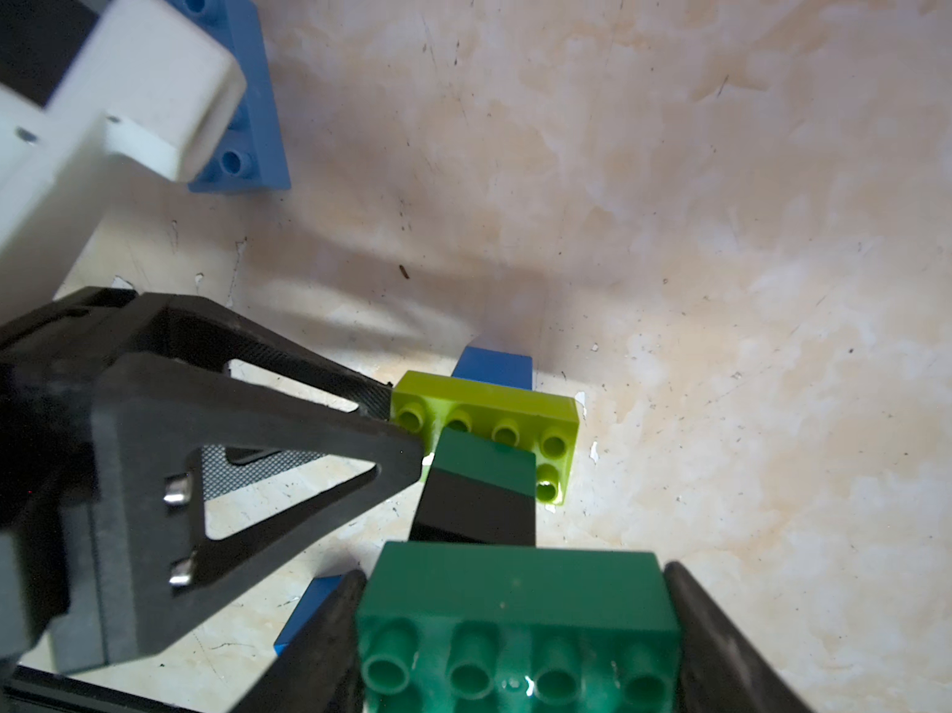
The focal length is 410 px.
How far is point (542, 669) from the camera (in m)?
0.075
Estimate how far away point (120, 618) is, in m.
0.089
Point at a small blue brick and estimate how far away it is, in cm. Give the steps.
Position in the image: (505, 370)
Edge pixels: (458, 361), (531, 373)
Size in the image = √((531 - 458)² + (373 - 361)²) = 74 px
True size ≈ 3.2 cm
Distance from the camera = focal length · true size / size in the image = 410 · 3.2 / 74 = 17.7 cm
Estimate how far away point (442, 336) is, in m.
0.192
